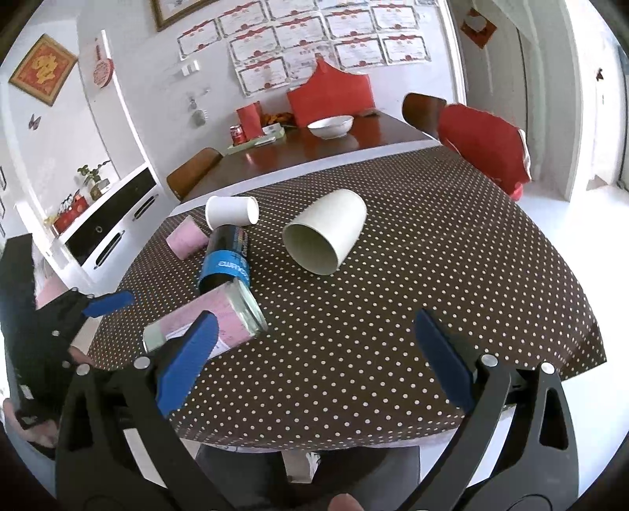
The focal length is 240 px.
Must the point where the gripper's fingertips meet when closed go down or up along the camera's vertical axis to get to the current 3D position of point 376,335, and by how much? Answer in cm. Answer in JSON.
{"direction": "down", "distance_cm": 5.6}

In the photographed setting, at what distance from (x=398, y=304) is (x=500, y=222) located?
213 mm

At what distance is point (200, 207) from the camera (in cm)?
63.0

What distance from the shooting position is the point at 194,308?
0.223 metres

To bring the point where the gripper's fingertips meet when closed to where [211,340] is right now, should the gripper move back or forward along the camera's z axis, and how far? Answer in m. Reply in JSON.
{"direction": "back", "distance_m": 0.028}

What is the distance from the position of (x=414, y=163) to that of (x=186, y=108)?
1.407m

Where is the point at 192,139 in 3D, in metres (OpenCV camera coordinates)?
(-0.794, -0.667, 1.318)

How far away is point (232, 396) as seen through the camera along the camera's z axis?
0.203 meters

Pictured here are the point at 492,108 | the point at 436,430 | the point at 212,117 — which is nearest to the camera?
the point at 436,430

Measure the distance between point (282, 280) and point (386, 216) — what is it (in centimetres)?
18.8

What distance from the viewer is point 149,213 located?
135.5 cm

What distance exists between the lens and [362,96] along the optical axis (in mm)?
1025

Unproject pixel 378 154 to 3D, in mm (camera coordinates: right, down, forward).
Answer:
(162, -228, 581)

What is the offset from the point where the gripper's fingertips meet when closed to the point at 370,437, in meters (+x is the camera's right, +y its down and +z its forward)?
(0.045, 0.129, 0.023)

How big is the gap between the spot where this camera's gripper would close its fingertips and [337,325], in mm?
130

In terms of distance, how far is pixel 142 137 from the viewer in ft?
4.110

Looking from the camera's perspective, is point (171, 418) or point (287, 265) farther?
point (287, 265)

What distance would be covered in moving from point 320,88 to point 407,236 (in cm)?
100.9

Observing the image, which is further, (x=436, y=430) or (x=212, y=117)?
(x=212, y=117)

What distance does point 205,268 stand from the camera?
28.2 cm

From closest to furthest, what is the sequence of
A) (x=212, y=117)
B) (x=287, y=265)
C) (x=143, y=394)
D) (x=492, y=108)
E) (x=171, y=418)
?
(x=143, y=394)
(x=171, y=418)
(x=287, y=265)
(x=212, y=117)
(x=492, y=108)

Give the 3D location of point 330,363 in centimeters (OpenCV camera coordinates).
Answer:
(1.5, 11.7, 21.4)

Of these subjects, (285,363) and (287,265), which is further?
(287,265)

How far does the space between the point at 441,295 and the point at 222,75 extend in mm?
1502

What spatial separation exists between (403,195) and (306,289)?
24.3 cm

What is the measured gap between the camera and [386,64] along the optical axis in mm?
1064

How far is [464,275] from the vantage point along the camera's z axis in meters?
0.245
